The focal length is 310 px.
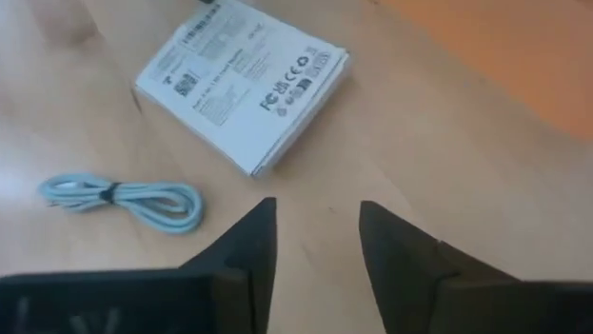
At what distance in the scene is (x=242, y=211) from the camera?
0.589 feet

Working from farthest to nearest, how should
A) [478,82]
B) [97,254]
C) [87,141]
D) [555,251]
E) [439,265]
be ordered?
1. [87,141]
2. [97,254]
3. [478,82]
4. [555,251]
5. [439,265]

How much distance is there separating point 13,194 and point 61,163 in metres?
0.04

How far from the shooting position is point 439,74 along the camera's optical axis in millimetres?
170

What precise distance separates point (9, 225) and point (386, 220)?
10.60 inches

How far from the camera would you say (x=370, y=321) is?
150mm

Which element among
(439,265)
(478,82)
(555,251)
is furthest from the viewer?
(478,82)

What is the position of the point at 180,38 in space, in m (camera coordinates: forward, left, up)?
(0.205, 0.077, 0.086)

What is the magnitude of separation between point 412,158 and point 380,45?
71 mm

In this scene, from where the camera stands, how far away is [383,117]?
0.17 m

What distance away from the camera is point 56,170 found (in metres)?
0.22

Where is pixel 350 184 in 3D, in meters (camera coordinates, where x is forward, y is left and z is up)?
(0.168, -0.029, -0.009)

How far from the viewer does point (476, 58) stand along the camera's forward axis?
167mm

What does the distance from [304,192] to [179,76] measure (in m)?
0.11

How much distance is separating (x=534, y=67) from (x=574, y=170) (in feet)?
0.18

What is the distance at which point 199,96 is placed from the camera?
0.626ft

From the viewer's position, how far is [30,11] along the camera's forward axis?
0.911 ft

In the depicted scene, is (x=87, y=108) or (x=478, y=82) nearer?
(x=478, y=82)

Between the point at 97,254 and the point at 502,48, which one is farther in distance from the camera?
the point at 97,254

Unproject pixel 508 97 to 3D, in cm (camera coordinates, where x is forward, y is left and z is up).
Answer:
(15.8, -10.9, 3.6)

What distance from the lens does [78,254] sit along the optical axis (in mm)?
200

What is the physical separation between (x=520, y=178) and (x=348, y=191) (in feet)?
0.27

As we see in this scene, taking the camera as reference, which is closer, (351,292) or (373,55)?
(351,292)
